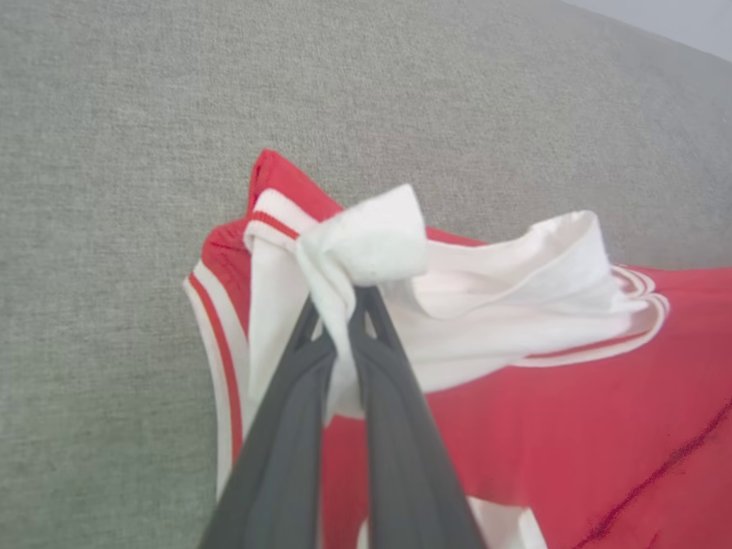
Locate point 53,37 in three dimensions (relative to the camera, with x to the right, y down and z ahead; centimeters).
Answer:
(-14.3, -10.8, 17.2)

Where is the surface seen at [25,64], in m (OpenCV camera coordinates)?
(-0.148, -0.091, 0.163)

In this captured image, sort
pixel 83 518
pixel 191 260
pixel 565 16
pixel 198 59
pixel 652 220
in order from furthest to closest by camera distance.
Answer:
pixel 565 16 → pixel 652 220 → pixel 198 59 → pixel 191 260 → pixel 83 518

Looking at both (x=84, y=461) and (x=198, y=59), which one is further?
(x=198, y=59)

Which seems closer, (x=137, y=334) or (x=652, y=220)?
(x=137, y=334)

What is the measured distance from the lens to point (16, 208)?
14.3 cm

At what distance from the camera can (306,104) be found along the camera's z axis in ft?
0.667

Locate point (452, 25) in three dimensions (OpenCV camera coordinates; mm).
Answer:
(60, -173, 273)

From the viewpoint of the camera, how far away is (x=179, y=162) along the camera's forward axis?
170 mm

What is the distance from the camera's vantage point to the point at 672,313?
235mm

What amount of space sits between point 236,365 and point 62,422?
0.187 feet

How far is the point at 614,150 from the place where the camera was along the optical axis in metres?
0.279

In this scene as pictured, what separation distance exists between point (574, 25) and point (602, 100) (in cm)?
8.9

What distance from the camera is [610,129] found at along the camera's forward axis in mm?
287

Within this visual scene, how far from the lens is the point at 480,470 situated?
6.92 inches

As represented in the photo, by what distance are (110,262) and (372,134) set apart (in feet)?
0.443

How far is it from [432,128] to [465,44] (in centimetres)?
9.1

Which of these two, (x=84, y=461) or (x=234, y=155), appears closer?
(x=84, y=461)

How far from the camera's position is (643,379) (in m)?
0.225

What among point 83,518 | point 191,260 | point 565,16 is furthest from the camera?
point 565,16

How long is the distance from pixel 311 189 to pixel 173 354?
8.8cm

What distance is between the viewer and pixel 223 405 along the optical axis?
146 mm

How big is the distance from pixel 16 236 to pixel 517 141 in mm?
253
